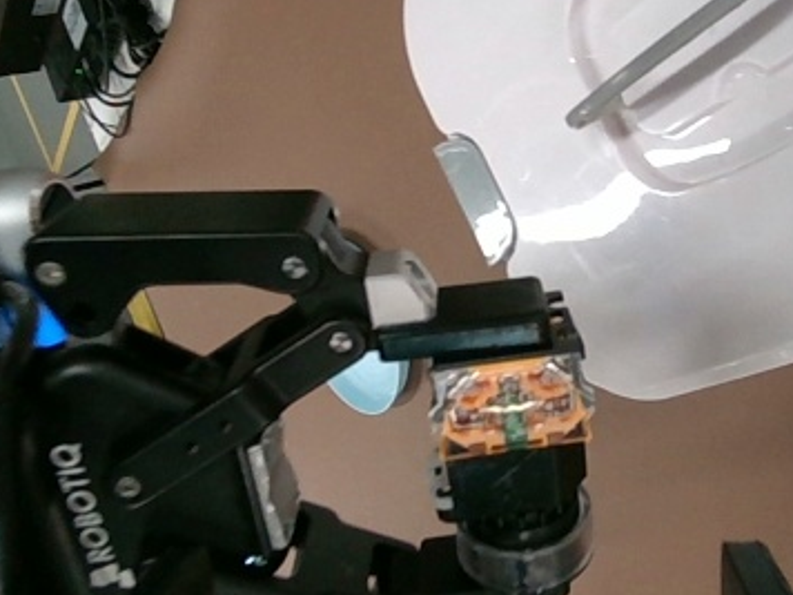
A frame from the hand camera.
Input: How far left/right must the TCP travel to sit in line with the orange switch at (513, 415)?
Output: right by 0.009 m
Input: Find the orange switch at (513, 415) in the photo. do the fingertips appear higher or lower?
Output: lower
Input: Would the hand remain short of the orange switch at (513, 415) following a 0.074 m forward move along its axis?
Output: no
